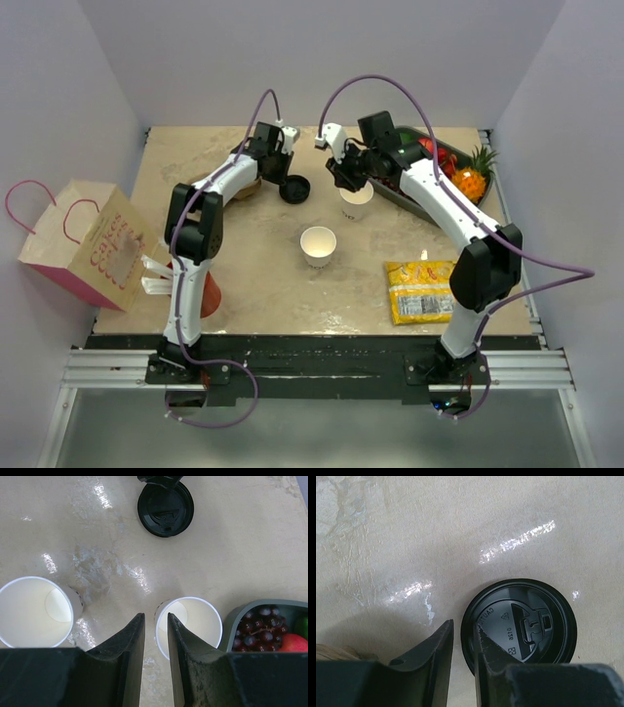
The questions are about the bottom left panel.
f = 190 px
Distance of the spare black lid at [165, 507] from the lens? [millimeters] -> about 321 millimeters
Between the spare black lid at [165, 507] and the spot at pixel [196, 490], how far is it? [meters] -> about 0.073 meters
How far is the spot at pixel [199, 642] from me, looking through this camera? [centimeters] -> about 8.8 centimeters
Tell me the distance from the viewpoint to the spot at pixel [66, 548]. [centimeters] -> about 31.5 centimeters
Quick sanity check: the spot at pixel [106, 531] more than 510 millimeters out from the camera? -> no
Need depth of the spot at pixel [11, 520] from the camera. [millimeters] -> about 300 millimeters
